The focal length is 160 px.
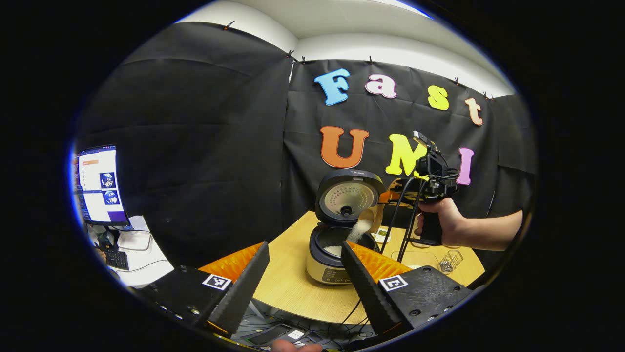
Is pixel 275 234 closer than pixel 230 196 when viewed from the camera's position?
No

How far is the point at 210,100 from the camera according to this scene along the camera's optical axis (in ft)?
1.728

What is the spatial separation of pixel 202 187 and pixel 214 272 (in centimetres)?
70.5

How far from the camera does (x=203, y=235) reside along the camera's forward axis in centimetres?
62.6

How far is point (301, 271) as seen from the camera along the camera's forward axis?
1.417 ft

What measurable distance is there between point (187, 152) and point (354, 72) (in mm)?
1183

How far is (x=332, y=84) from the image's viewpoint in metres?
0.908

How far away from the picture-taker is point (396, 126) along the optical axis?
0.849m

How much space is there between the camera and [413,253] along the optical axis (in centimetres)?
52.3

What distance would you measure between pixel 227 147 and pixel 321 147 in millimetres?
580

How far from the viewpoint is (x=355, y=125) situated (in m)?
0.931

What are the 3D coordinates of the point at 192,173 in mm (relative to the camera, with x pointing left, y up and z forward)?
(541, 26, 558)

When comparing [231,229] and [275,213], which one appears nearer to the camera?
[231,229]

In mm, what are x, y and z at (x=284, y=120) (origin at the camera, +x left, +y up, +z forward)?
(178, 447, 986)

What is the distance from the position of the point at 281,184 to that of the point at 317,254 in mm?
754

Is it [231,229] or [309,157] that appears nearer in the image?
[231,229]

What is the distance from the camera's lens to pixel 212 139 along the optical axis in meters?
0.607
